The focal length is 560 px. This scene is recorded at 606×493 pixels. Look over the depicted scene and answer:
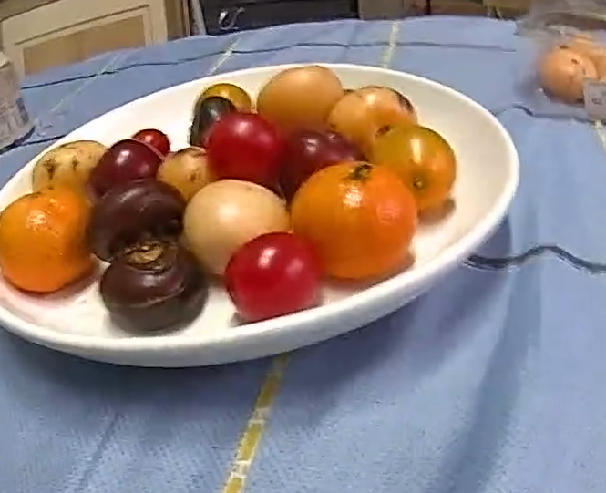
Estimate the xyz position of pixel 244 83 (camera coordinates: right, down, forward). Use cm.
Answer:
(-3.7, -10.9, 35.9)

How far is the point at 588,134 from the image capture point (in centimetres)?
32.2

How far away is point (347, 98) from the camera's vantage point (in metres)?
0.266

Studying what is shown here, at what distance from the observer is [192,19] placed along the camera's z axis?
1.320m

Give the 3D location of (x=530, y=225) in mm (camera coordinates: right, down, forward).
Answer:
(105, -13, 246)

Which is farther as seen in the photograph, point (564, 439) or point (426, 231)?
point (426, 231)

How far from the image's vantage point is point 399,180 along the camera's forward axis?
20.5 cm

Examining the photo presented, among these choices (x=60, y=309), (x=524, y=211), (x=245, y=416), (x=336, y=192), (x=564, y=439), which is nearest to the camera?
(x=564, y=439)

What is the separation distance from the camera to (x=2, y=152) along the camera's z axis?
0.439 m

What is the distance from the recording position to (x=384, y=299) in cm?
16.3

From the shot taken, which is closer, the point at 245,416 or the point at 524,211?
the point at 245,416

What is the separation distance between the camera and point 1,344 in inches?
8.83

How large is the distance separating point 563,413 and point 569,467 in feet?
0.066

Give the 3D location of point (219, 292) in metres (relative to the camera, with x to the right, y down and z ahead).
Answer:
(-0.033, 0.018, 0.217)

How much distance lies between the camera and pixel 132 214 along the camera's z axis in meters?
0.215

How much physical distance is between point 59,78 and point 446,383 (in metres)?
0.590

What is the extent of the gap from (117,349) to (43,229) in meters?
0.088

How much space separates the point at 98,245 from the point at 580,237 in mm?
209

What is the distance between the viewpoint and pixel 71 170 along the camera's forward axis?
263 millimetres

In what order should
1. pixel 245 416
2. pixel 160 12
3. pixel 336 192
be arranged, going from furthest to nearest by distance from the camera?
pixel 160 12 → pixel 336 192 → pixel 245 416

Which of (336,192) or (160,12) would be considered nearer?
(336,192)

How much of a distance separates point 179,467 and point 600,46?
0.389 m

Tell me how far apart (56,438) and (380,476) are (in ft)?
0.374
